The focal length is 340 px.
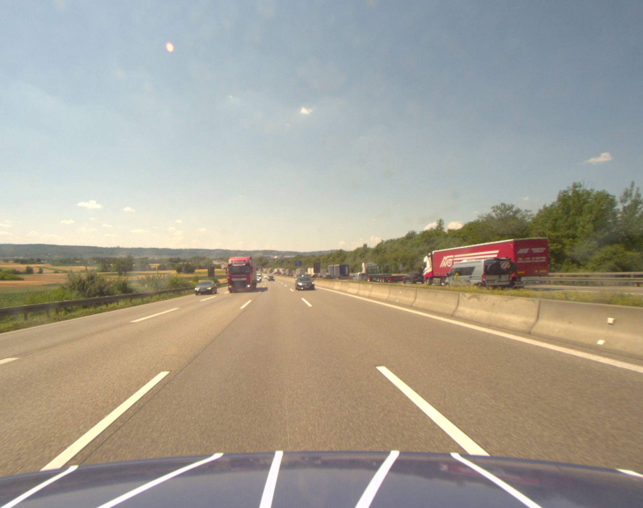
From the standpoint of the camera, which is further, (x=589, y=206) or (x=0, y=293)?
(x=589, y=206)

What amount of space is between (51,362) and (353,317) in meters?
9.58

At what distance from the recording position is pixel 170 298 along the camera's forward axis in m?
28.2

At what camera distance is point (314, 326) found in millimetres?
11018

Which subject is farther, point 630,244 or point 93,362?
point 630,244

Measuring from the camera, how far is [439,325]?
35.7 feet

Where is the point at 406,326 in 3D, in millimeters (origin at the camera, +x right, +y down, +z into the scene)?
(2468, 2255, 10702)

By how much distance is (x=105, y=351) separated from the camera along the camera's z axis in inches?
299

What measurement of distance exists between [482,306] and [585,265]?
160 feet

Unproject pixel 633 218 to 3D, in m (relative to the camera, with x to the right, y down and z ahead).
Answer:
(41.65, -4.38, 52.98)

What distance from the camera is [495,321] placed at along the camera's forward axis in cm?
985

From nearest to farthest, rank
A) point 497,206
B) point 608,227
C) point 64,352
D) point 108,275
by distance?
1. point 64,352
2. point 108,275
3. point 608,227
4. point 497,206

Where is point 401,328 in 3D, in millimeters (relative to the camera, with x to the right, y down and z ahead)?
(2279, 2272, 10526)

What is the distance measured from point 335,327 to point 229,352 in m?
4.17

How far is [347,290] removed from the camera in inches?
1164

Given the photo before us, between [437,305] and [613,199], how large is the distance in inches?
2285

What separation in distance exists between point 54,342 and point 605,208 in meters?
66.5

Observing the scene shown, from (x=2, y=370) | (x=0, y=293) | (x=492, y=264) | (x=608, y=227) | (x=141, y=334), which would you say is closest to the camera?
(x=2, y=370)

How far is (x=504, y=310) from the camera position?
376 inches

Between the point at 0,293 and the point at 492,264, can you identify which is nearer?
the point at 0,293

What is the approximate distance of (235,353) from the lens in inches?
285

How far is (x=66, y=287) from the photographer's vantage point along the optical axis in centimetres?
2264

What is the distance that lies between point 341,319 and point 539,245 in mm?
21893
